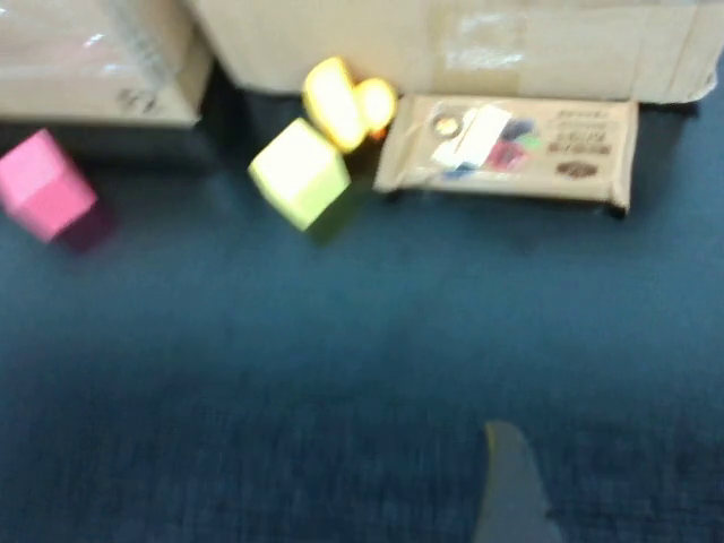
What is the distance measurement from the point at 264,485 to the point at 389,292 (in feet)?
0.396

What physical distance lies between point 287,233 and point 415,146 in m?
0.090

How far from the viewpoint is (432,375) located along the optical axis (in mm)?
354

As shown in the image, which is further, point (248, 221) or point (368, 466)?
point (248, 221)

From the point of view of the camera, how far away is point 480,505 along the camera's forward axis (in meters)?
0.087

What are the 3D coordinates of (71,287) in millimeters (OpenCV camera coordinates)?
(-173, 1, 415)

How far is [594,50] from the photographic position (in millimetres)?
360

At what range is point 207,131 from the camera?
44.7 cm

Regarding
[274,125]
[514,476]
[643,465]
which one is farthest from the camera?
[274,125]

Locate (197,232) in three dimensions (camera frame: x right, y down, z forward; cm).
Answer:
(-9.9, -3.3, 41.7)

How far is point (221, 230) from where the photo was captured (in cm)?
41.4

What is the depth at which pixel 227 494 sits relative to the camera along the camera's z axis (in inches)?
13.66

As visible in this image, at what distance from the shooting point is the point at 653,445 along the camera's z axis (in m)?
0.323

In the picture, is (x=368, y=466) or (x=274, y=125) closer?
(x=368, y=466)

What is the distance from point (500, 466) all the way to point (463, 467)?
0.243 meters

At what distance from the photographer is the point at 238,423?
0.362m

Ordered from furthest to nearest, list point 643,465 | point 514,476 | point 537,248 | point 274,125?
point 274,125 > point 537,248 > point 643,465 > point 514,476

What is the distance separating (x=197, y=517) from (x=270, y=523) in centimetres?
3.9

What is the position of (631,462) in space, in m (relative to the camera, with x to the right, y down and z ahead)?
(0.126, 0.082, 0.321)

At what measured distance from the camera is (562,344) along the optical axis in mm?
350

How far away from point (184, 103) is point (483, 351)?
0.246m

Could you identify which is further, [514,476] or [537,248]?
[537,248]

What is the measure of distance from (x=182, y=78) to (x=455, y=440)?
274mm
